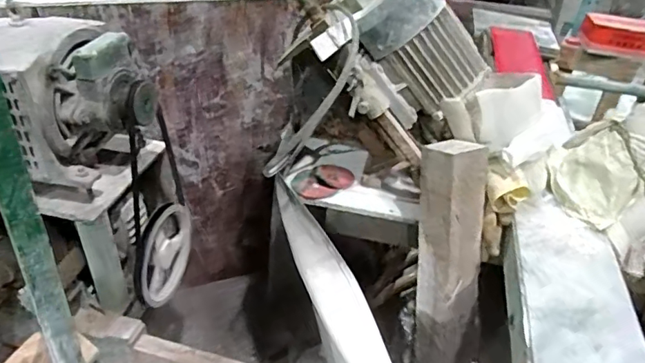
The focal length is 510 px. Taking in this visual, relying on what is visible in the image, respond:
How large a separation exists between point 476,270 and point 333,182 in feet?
1.088

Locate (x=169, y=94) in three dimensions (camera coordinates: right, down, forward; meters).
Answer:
(-0.369, -0.209, 1.232)

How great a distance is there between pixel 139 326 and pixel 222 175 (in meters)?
0.559

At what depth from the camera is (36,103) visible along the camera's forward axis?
776 millimetres

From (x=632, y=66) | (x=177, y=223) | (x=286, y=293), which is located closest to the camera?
(x=177, y=223)

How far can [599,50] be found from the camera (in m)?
1.981

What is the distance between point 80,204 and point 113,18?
1.403ft

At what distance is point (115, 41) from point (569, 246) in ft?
2.658

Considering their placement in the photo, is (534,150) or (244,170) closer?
(534,150)

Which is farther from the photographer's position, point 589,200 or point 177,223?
point 177,223

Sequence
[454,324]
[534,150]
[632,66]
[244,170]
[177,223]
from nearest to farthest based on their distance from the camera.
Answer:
[534,150]
[454,324]
[177,223]
[244,170]
[632,66]

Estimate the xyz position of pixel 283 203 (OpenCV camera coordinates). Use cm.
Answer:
(-7.6, 4.4, 100.0)

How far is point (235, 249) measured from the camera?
1658 mm

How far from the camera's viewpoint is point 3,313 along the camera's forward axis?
102.7cm

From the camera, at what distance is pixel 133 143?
100.8cm

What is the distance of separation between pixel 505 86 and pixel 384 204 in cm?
30.9

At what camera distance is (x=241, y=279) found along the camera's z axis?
1739 mm

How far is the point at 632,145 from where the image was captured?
87.5 cm

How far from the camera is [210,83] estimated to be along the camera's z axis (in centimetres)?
124.9

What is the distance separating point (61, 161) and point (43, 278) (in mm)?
247

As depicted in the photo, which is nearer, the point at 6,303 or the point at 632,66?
the point at 6,303

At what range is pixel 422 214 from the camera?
93.3 cm

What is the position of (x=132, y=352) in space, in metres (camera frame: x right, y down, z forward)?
(-0.360, 0.323, 0.968)
